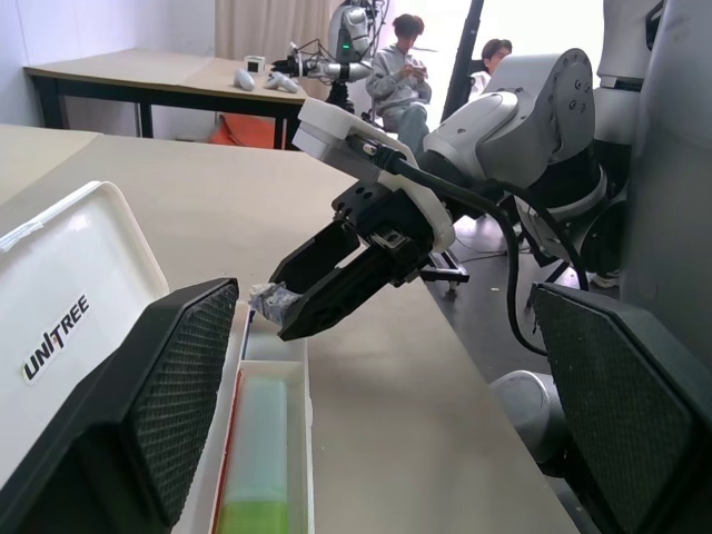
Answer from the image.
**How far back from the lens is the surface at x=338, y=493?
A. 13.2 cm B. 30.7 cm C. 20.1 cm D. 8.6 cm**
C. 20.1 cm

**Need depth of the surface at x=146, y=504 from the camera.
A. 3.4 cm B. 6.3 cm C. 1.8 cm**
B. 6.3 cm

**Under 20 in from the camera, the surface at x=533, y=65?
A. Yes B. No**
A. Yes

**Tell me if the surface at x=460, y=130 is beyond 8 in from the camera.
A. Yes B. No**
A. Yes

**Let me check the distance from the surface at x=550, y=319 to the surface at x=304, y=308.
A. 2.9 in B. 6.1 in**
B. 6.1 in

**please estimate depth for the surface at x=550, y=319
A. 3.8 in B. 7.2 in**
A. 3.8 in

